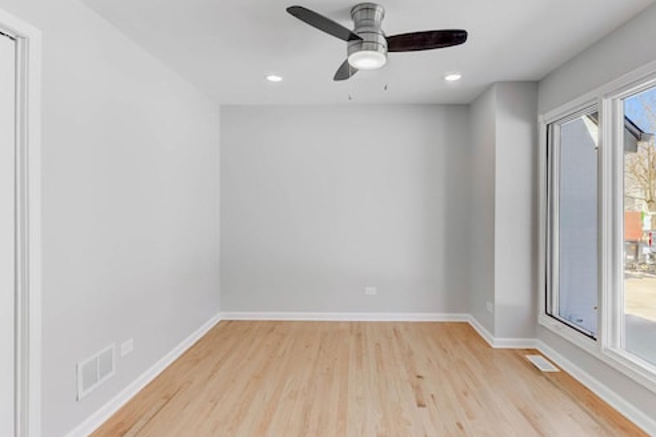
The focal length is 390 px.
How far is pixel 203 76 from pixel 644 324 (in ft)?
13.3

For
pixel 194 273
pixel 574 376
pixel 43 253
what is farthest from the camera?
pixel 194 273

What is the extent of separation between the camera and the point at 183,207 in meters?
3.85

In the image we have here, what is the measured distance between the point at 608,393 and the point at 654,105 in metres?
1.99

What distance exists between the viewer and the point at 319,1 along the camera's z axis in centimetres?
226

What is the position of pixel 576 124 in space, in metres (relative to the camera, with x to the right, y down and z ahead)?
(2.14, -0.81, 3.21)

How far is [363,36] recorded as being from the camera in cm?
225

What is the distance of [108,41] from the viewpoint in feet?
8.57

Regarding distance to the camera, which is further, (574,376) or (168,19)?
(574,376)

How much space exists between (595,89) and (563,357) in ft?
7.35

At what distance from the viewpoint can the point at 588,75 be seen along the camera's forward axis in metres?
2.86

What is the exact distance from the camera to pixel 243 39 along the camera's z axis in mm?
2816

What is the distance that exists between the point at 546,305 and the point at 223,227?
3.66 meters

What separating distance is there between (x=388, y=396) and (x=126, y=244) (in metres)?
2.19

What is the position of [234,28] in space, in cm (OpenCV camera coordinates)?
(-64, -130, 265)

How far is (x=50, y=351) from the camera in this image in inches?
86.2

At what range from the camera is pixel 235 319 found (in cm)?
486

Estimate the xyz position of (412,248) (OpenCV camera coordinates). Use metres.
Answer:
(1.04, 0.36, 4.71)

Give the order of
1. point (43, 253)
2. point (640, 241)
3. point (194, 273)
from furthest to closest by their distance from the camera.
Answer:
point (194, 273) → point (640, 241) → point (43, 253)

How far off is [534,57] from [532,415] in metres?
2.70

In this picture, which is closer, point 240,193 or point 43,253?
point 43,253

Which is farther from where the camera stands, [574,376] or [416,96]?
[416,96]

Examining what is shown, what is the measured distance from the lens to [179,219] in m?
3.77
